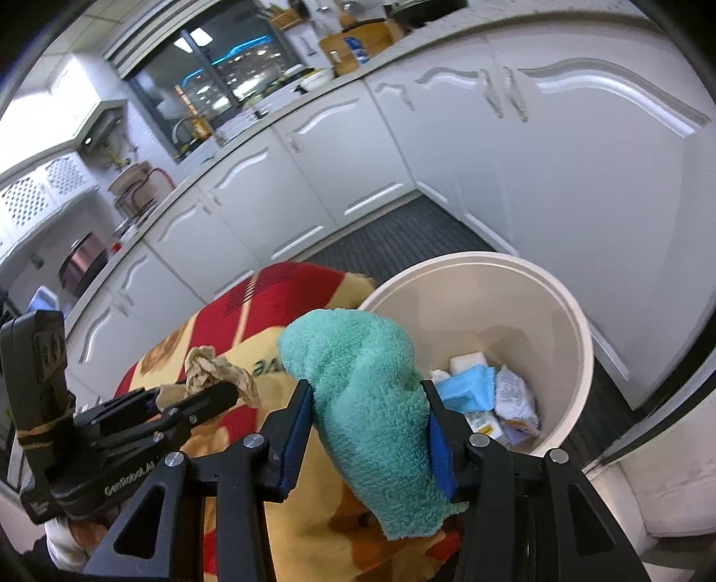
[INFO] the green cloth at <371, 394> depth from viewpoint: 10 cm
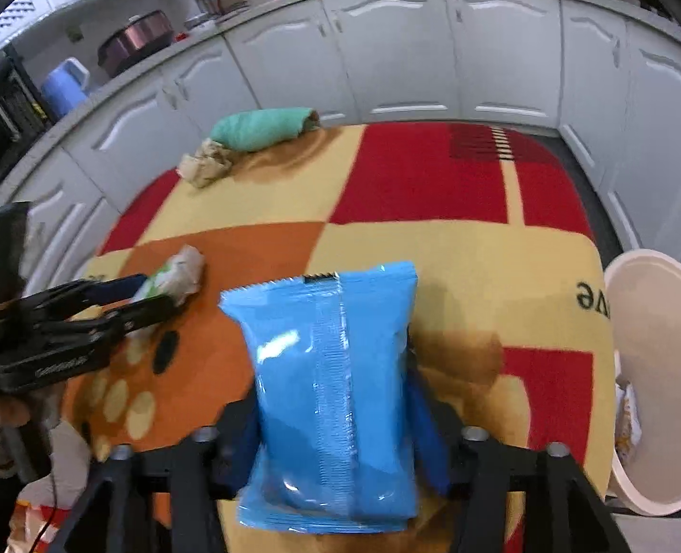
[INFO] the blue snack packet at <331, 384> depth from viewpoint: 9 cm
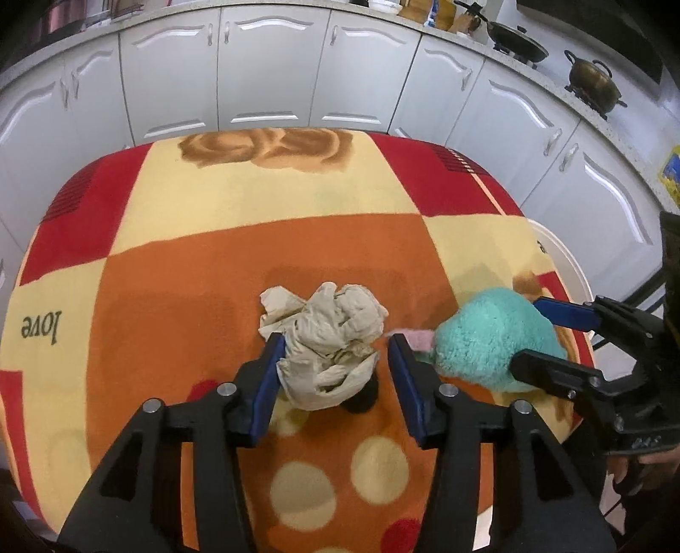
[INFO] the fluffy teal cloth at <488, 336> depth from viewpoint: 11 cm
